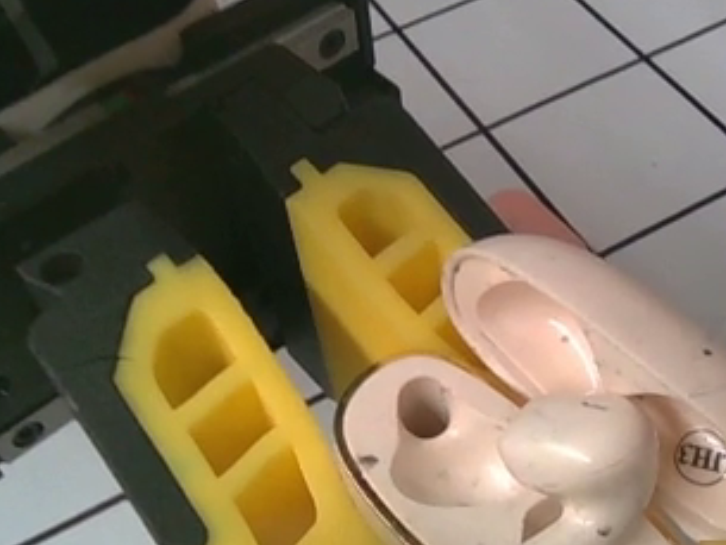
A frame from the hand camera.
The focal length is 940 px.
which of the pink earbud at (581,465) and the point at (141,439) does the camera see from farther away -> the point at (141,439)
Camera distance of the point at (417,227)? Answer in m. -> 0.142 meters
What distance is the point at (712,493) from the camera at? Answer in m. -> 0.105 meters
